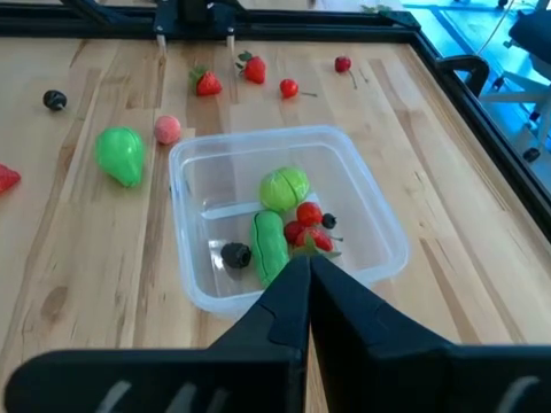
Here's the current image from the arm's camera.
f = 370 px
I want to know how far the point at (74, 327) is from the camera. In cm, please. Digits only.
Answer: 29.2
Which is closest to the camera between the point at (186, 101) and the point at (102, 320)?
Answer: point at (102, 320)
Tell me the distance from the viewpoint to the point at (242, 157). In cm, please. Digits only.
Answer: 36.8
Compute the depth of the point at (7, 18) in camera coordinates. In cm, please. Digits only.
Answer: 55.9
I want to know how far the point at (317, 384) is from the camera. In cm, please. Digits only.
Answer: 28.1
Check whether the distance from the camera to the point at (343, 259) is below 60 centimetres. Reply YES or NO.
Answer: YES
